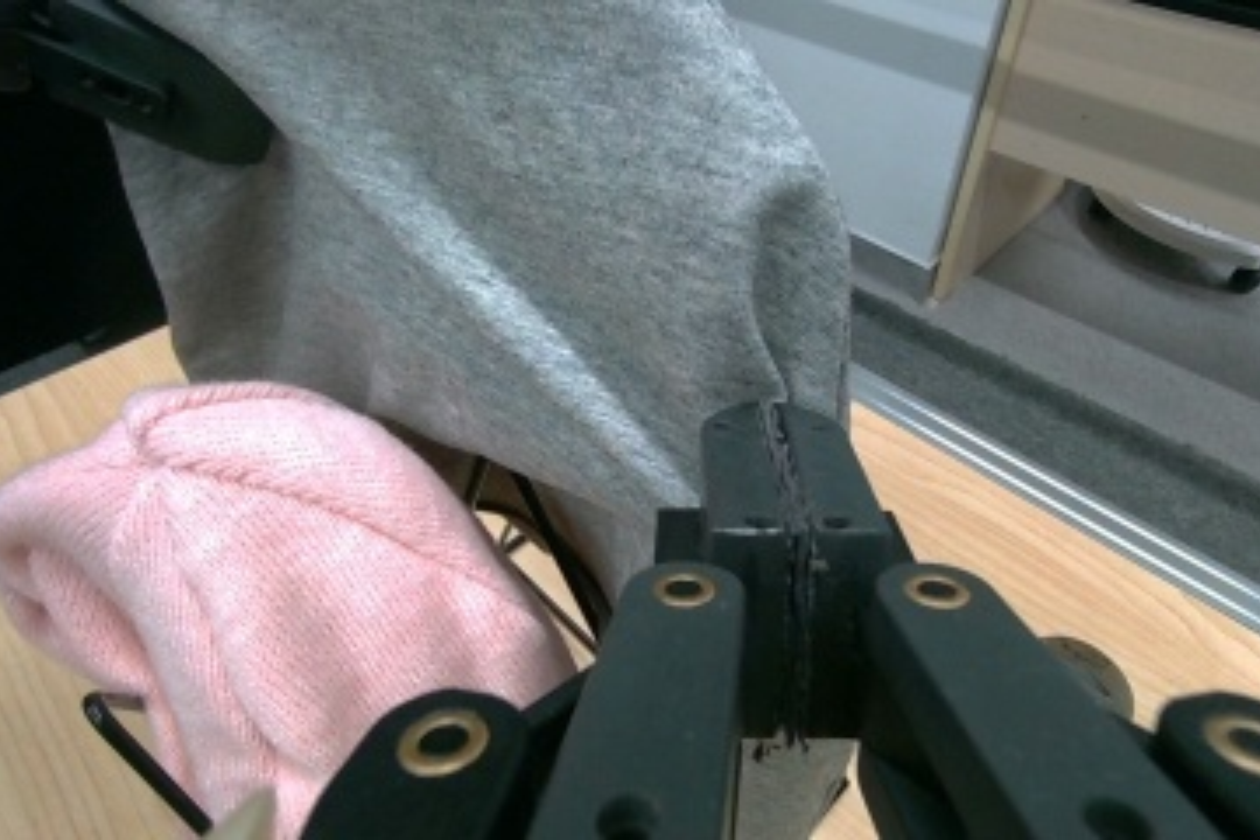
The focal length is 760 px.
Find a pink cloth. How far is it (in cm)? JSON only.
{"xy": [236, 558], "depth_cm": 14.2}
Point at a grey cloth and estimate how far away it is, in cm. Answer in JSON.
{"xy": [519, 253], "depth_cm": 14.8}
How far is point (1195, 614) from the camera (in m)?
0.363
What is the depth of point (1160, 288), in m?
1.532
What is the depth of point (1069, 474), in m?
1.195
